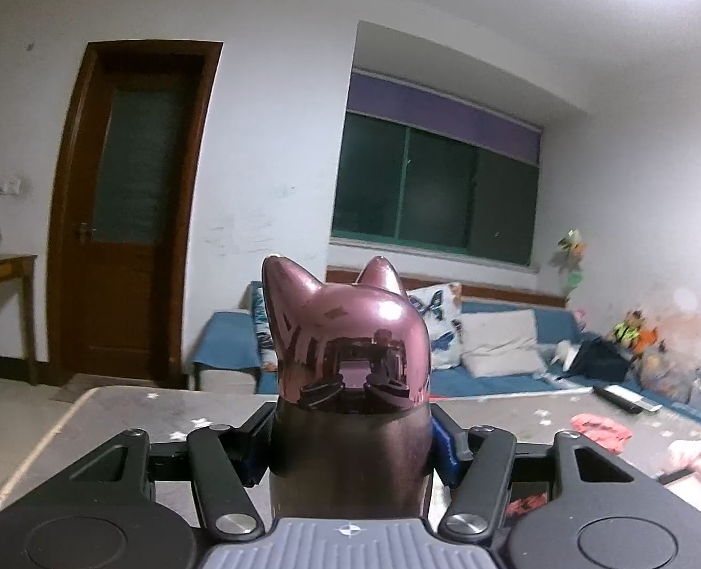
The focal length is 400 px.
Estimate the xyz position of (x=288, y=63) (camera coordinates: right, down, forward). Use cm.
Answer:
(-36.4, -131.5, 205.7)

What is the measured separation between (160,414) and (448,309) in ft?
6.20

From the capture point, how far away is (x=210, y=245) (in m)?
2.07

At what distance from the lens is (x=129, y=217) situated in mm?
2146

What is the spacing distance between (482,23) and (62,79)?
2823mm

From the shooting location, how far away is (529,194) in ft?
10.99

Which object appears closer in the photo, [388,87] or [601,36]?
[601,36]

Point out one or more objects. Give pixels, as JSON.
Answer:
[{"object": "pink metal bottle", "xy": [349, 365]}]

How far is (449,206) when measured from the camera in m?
3.15

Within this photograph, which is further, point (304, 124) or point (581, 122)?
point (581, 122)

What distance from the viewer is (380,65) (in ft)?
8.90

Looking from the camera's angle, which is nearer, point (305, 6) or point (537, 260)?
point (305, 6)

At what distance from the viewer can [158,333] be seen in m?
2.25

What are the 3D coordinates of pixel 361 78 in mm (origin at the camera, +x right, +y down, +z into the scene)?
(82, -1645, 2830)

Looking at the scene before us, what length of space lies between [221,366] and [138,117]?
181.8 centimetres

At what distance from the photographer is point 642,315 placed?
7.304 feet

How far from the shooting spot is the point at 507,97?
290.0 cm

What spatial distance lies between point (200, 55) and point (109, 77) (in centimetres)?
65.7
